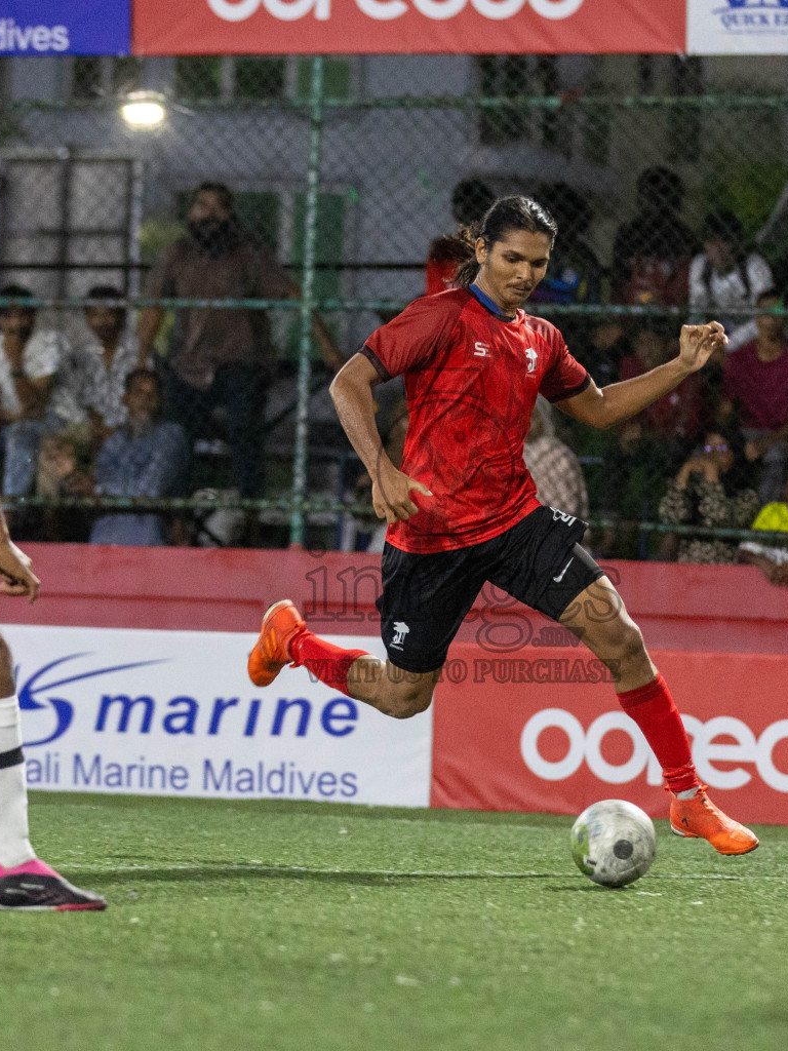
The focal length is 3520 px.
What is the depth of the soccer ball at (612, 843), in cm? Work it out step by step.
Edges: (613, 799), (613, 887)
True size ≈ 27.9 cm
Size in pixels = 887 - 799 = 88 px
Distance = focal length × true size / size in pixels = 3520 × 27.9 / 88 = 1116.0 cm
